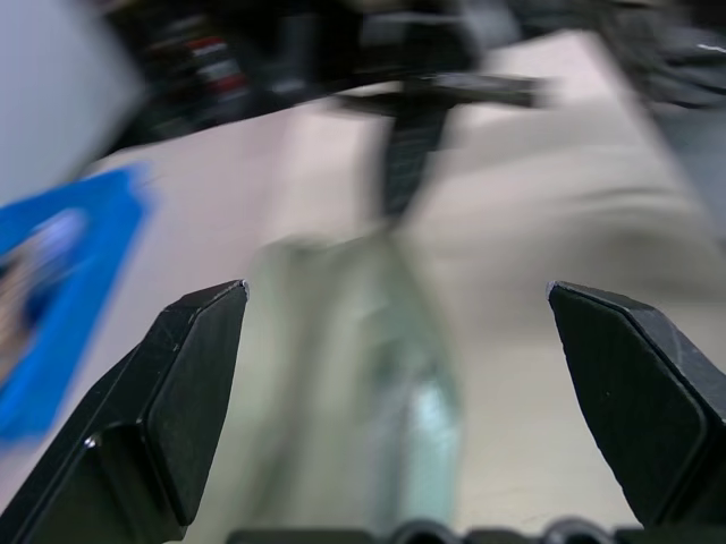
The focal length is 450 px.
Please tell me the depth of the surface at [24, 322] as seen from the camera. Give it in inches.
18.3
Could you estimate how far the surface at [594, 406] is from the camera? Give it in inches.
3.4
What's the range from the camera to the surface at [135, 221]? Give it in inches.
22.2
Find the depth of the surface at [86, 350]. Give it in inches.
17.5
